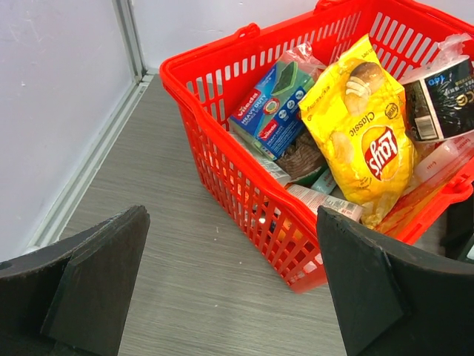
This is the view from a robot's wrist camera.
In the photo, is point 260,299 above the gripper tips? No.
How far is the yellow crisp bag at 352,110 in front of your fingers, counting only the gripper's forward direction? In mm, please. 251 mm.
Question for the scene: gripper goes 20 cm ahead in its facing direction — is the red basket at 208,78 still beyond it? Yes.
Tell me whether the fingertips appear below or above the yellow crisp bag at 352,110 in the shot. Below.
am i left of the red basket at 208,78 No.
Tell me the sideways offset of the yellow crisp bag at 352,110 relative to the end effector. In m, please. Right 0.167 m.
